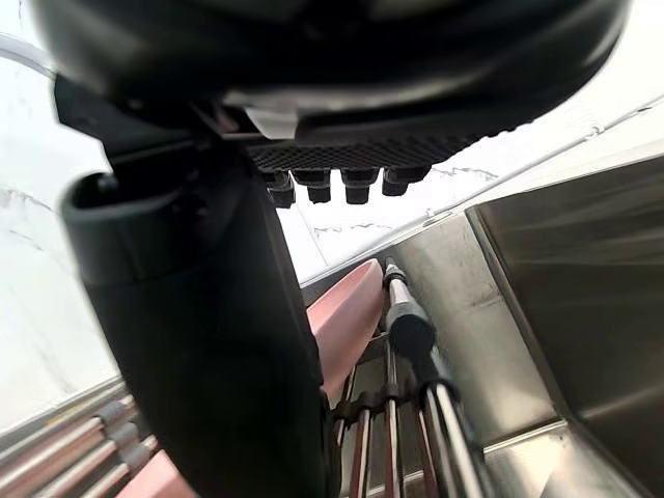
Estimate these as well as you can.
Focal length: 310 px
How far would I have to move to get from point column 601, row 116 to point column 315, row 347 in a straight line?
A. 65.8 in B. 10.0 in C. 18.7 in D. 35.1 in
C
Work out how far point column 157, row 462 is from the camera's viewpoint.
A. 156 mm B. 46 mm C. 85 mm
C
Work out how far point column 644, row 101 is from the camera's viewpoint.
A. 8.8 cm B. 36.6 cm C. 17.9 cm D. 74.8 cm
B
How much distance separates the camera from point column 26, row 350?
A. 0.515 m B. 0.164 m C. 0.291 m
A
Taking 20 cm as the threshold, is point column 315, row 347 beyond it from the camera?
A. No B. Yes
A
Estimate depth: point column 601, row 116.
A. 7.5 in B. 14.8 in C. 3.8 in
B
